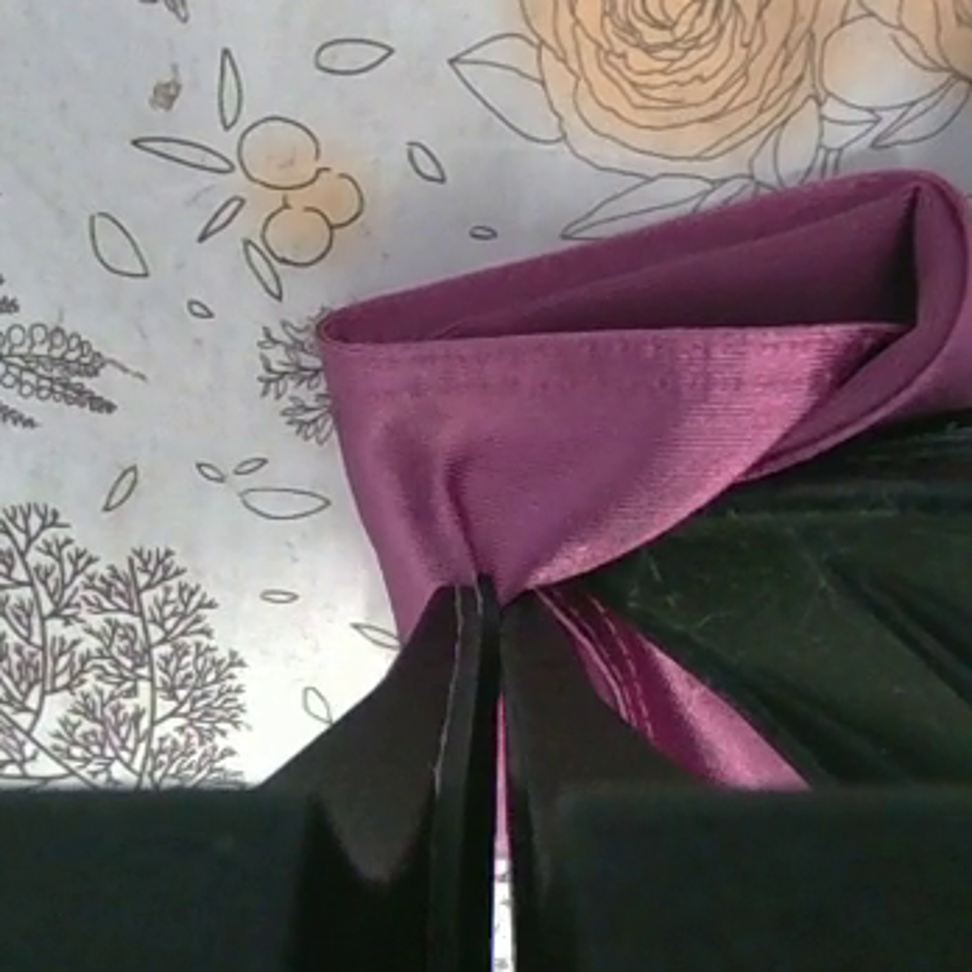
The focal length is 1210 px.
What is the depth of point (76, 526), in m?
0.157
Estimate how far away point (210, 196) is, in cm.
14.3
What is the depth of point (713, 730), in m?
0.148
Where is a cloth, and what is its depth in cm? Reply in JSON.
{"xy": [576, 386], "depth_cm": 13.8}
